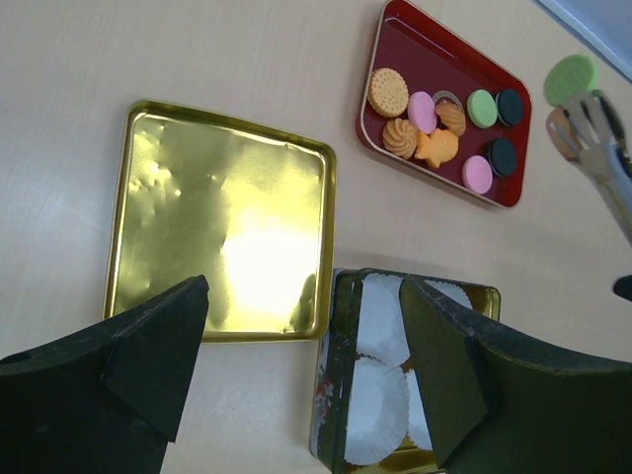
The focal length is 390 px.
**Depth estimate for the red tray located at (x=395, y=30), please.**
About 40.3 cm

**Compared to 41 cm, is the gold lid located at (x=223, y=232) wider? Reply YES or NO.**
NO

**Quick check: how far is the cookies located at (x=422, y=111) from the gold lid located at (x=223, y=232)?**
About 24.0 cm

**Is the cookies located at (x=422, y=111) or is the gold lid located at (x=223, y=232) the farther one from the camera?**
The cookies

